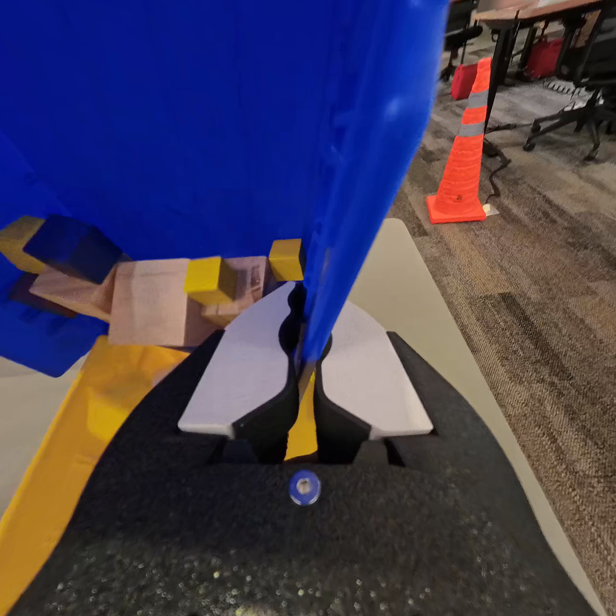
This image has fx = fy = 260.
> Tell me the depth offset from the spot at pixel [458, 206] to the spot at pixel [463, 11]. Write numbers in words.
one thousand three hundred fifty-eight millimetres
> The spot at pixel [297, 43] is less than 48 millimetres from camera, true? Return a boolean.
false
> Between the spot at pixel [340, 406] and the spot at pixel [209, 86], which is nearer the lens?
the spot at pixel [340, 406]
> Between the spot at pixel [534, 499] and the spot at pixel [555, 389], how much farther out is the latter? Write numbers in words.
six hundred sixty-two millimetres
